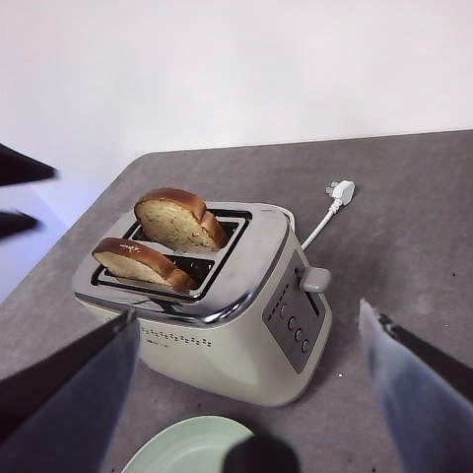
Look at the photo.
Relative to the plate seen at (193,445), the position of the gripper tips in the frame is higher.
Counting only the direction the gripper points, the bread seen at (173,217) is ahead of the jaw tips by 13.0 inches.
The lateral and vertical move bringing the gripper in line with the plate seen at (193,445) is 2.6 inches left and 12.8 inches down.
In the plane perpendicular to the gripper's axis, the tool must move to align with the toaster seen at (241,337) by 0.4 inches left and 6.1 inches down.
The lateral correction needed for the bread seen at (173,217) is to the left.
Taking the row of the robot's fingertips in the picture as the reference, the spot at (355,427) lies below it.
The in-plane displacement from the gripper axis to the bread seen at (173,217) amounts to 3.3 inches left and 3.1 inches down.
